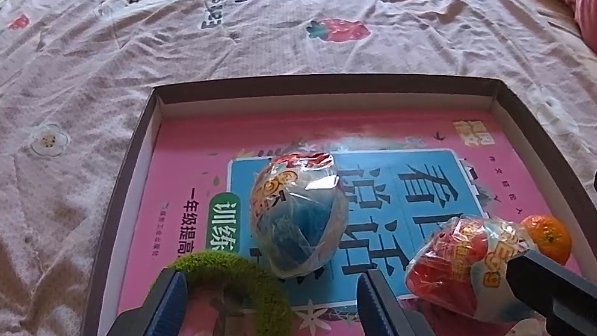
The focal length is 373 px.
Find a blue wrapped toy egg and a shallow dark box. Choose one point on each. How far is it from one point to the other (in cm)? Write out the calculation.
Blue wrapped toy egg: at (299, 213), depth ≈ 16.2 cm
Shallow dark box: at (330, 84), depth ≈ 28.5 cm
Difference across the image ≈ 9.6 cm
Depth difference = 28.5 - 16.2 = 12.3 cm
Total distance = √(difference across the image² + depth difference²) = √(9.6² + 12.3²) = 15.6 cm
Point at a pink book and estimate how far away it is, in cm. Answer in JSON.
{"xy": [197, 154], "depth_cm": 26.3}
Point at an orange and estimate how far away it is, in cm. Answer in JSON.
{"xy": [546, 237], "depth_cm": 16.5}
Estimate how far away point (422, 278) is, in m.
0.17
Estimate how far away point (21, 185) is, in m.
0.23
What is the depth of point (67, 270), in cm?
19.4
